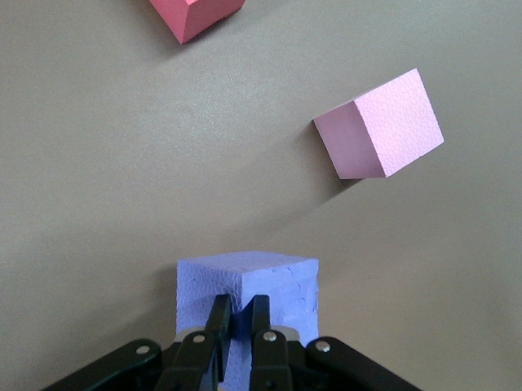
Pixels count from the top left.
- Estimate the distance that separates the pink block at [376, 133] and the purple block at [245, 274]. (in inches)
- 5.3 in.
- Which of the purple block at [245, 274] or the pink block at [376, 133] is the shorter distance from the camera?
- The purple block.
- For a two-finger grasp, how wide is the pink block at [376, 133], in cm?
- 5.8 cm.
